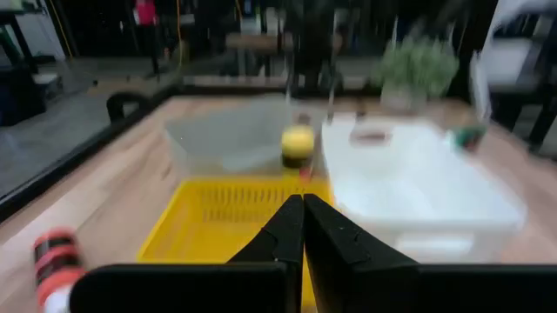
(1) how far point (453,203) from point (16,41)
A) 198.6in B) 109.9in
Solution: A
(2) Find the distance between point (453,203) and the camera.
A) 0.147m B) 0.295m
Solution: B
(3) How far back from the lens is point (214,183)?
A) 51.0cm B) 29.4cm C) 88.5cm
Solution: B
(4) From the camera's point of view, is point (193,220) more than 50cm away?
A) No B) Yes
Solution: A
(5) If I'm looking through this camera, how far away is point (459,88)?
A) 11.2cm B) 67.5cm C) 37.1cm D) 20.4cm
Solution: B
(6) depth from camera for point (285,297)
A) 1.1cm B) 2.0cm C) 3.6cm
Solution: C
